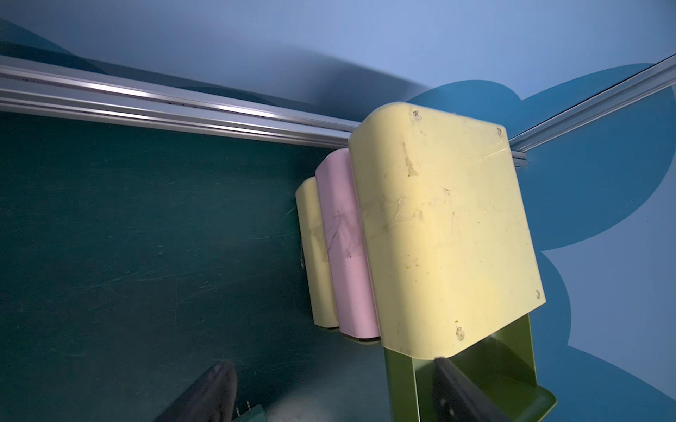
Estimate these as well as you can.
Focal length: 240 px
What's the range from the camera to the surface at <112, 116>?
0.253 meters
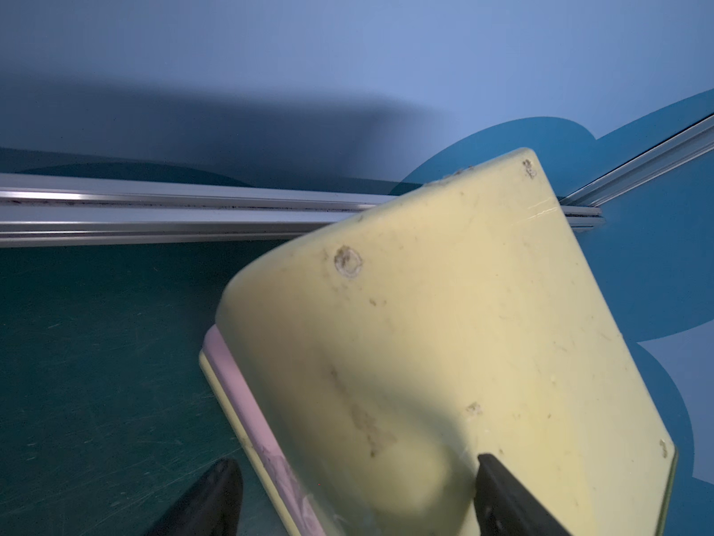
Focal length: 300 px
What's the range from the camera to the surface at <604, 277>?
0.576 meters
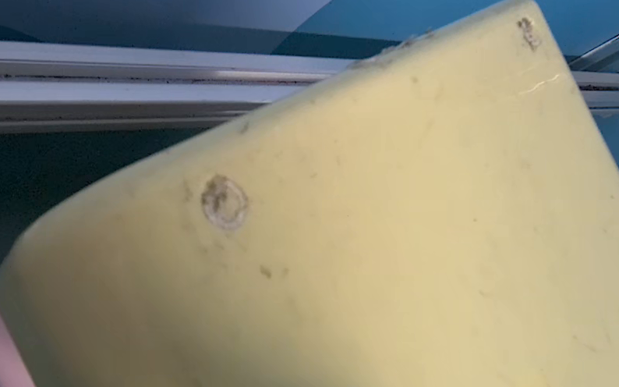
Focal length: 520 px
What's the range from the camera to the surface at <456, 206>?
0.142 meters
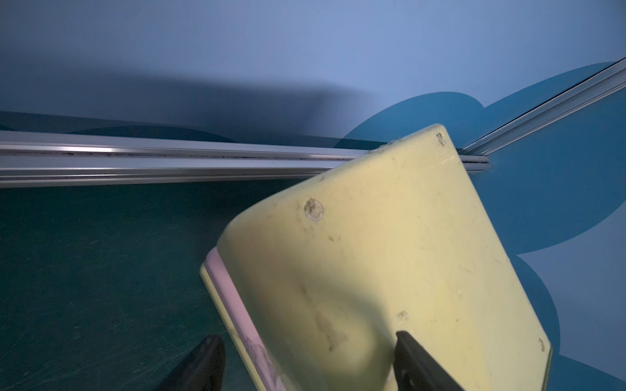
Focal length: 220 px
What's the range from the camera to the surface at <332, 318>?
0.090 meters
